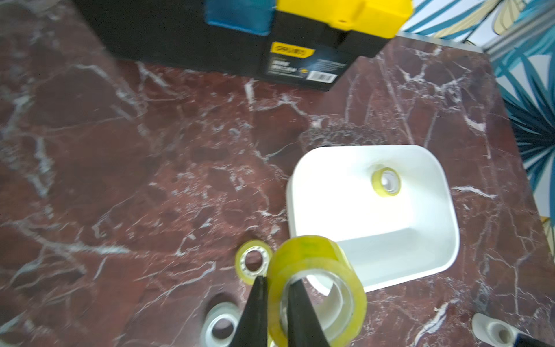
> If I'm looking through this camera, how far away is the spot at pixel (236,44)?
The depth is 24.0 cm.
> If I'm looking through this camera, how far away is the spot at pixel (83,266)?
The depth is 21.2 cm.
> If I'm looking through this camera, how far away is the spot at pixel (327,257)?
The depth is 8.4 cm.
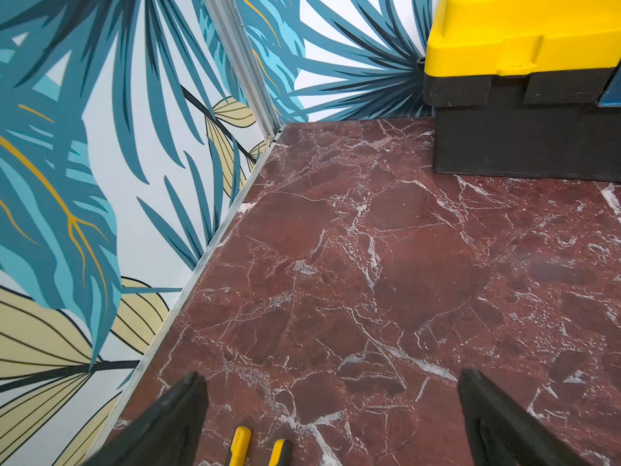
> If I'm looking through this camera, how far away is the spot at pixel (106,400)?
The depth is 33.5 cm.
> If I'm looking through this camera, how far away is the spot at pixel (410,161)?
The depth is 37.7 cm.
> If I'm looking through this camera, how far away is the spot at pixel (518,49)?
The depth is 20.7 cm.
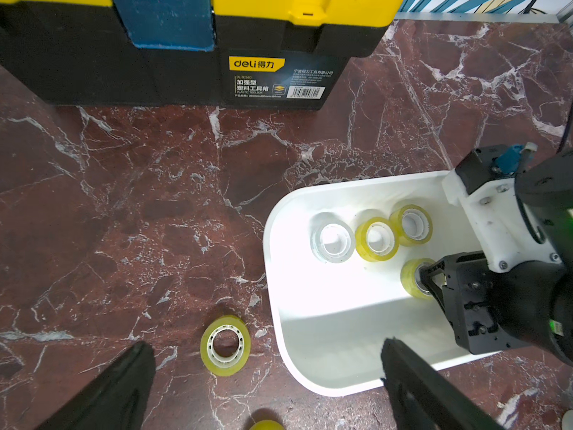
> If I'm looking through this camera, how far away is the spot at pixel (436,409)?
The depth is 7.0 cm.
> If I'm looking through this camera, how far away is the spot at pixel (77,316)?
The depth is 21.9 cm.
> If I'm looking through this camera, how far away is the spot at pixel (249,205)?
The depth is 28.0 cm.
